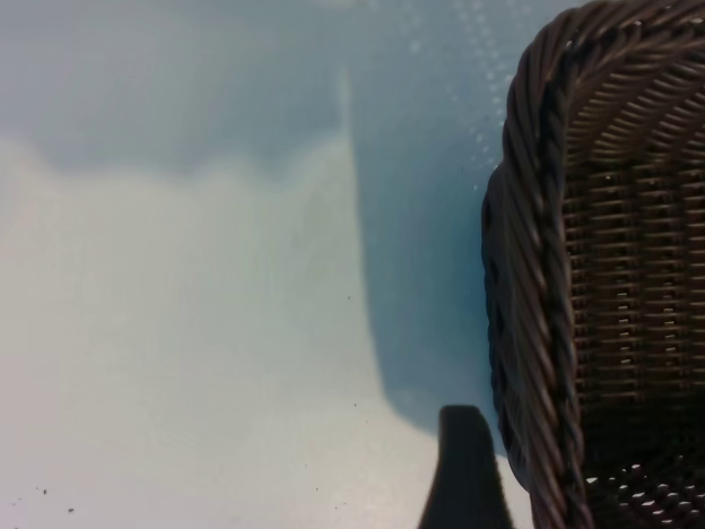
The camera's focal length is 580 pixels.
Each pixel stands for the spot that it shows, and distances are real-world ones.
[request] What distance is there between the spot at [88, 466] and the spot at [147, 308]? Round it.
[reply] 8 centimeters.
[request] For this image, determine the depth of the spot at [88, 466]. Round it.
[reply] 30 centimeters.
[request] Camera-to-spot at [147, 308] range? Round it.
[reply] 31 centimeters.
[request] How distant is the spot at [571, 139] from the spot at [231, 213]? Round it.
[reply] 19 centimeters.
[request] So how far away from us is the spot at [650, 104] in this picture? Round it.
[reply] 31 centimeters.
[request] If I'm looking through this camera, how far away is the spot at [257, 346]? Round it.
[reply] 32 centimeters.
